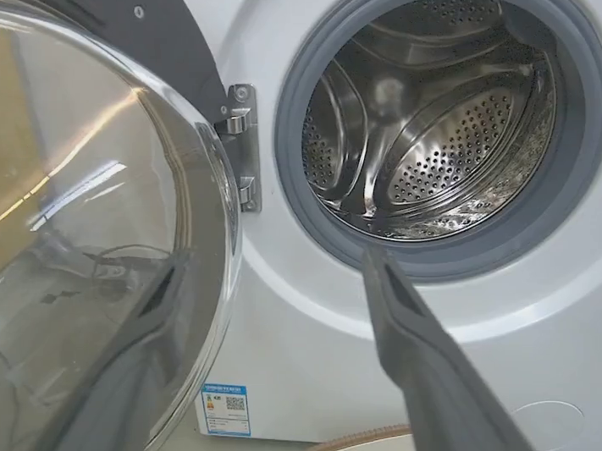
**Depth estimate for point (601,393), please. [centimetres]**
52.8 centimetres.

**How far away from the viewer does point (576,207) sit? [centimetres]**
44.9 centimetres.

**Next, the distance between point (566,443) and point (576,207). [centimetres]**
35.8 centimetres.

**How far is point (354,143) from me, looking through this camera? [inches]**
31.5 inches.

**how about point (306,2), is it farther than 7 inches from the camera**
Yes.

